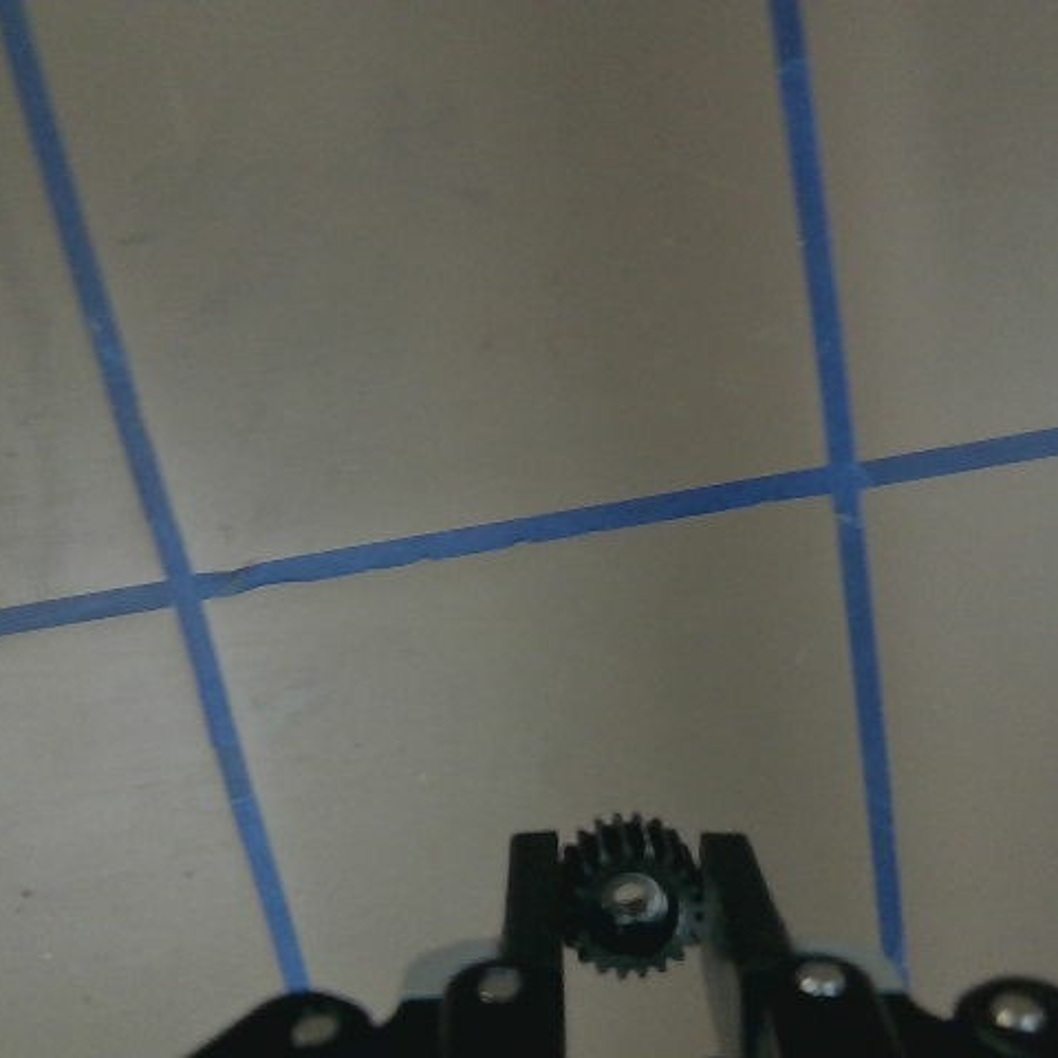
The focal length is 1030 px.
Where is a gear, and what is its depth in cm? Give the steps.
Position in the image: (629, 871)
Edge pixels: (629, 818), (635, 970)
Span in pixels = sqrt((635 - 629)^2 + (970 - 818)^2) = 152 px
Real span: about 2.0 cm
Depth = focal length * real span / span in pixels = 1030 * 2.0 / 152 = 13.6 cm
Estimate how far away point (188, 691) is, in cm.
37.8
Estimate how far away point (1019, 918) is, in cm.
41.1
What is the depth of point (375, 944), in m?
0.41
